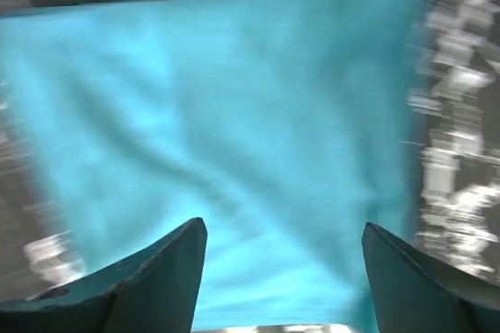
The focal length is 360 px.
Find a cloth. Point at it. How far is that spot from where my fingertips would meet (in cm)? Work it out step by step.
Where the fingertips would meet: pixel (280, 232), depth ≈ 14.9 cm
Cloth: pixel (251, 114), depth ≈ 21.9 cm
Forward = object depth − fingertip depth = 21.9 − 14.9 = 7.0 cm
Right of the fingertips ≈ -1.9 cm
Down from the fingertips ≈ -6.3 cm
Distance = √(forward² + right² + down²) = √(7.0² + (-1.9)² + (-6.3)²) = 9.6 cm
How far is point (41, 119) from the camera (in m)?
0.227
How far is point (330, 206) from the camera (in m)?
0.242
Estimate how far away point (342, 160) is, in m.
0.229
